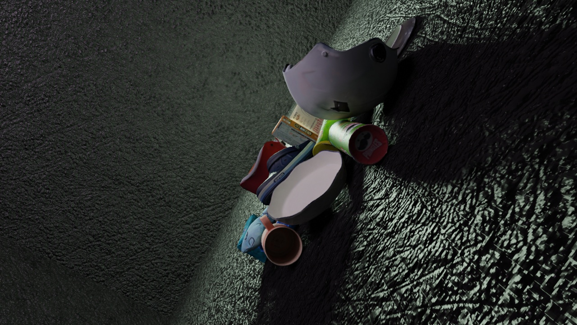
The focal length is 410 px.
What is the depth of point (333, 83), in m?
0.829
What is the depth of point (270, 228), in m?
1.047
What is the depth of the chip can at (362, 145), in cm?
83.1
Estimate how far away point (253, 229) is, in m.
1.025
